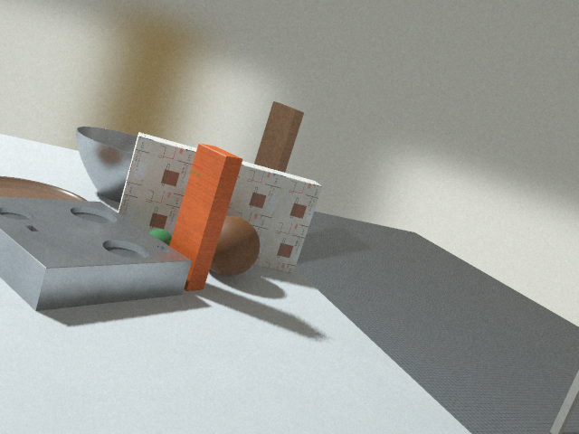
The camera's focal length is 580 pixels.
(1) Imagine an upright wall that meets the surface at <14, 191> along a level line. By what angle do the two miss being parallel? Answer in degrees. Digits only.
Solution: 88
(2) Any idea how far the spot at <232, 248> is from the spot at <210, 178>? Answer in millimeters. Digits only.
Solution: 92
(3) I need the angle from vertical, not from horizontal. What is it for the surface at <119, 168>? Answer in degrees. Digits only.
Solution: 26
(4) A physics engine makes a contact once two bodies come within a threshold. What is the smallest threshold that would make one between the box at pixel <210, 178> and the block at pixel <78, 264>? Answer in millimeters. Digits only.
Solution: 10
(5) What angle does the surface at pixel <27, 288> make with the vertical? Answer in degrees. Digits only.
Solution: 0
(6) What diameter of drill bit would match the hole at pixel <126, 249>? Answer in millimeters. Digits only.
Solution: 42
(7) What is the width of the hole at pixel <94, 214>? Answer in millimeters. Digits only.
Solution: 46
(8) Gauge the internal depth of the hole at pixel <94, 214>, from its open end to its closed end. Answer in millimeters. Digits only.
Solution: 6
